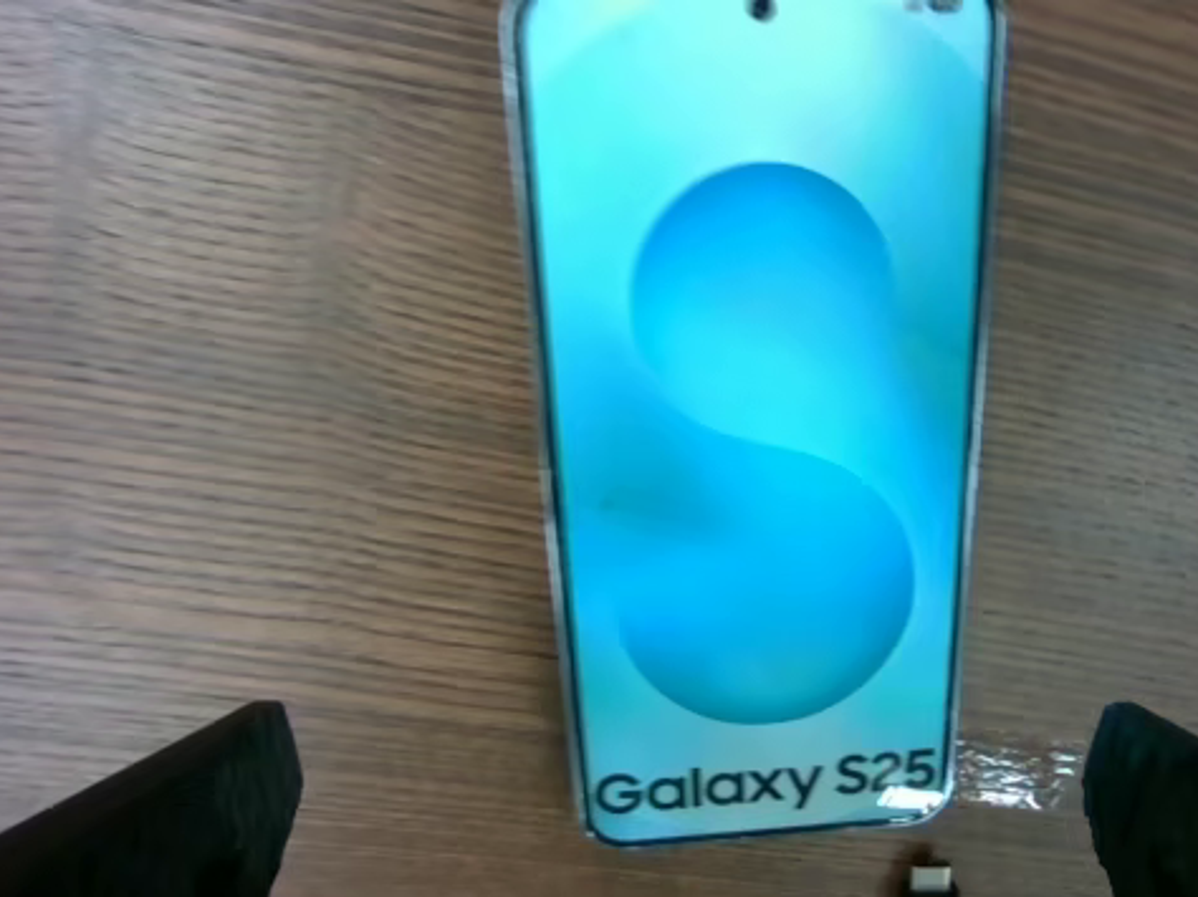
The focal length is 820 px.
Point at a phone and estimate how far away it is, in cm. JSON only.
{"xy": [754, 135], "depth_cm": 11.6}
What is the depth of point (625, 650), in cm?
13.9
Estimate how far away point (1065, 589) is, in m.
0.154
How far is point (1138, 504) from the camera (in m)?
0.151
